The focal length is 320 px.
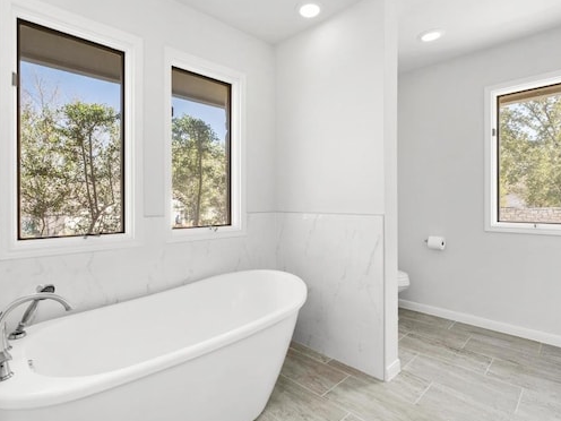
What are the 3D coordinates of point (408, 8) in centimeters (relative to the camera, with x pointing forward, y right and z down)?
(232, 92, -145)

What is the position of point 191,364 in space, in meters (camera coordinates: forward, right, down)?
(1.27, -0.36, 0.63)

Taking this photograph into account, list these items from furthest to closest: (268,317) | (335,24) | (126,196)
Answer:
(335,24) > (126,196) > (268,317)

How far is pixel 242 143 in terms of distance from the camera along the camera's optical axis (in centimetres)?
263

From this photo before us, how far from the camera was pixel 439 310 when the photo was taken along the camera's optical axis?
3.17 meters

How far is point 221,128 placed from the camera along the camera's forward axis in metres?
2.64

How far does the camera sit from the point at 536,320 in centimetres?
263

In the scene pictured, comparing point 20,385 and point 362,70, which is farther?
point 362,70

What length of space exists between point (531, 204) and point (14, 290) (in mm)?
3697

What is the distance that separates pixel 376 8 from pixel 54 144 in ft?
7.16

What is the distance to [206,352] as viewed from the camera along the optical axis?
129 cm

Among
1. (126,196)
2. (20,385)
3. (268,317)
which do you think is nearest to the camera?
(20,385)

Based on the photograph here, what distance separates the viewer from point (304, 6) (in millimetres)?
2276

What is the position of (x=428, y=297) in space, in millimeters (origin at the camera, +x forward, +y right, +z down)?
(3255, 1516, 894)

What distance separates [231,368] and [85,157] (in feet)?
4.93

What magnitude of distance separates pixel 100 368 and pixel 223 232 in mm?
1203

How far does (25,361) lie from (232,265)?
1.53 metres

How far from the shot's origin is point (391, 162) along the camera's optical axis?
7.10 feet

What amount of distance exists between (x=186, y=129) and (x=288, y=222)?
3.70 feet

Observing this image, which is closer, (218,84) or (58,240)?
(58,240)

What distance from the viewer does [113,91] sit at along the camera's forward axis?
2.02 metres

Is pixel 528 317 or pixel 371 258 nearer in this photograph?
pixel 371 258

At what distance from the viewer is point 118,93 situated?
2.04m
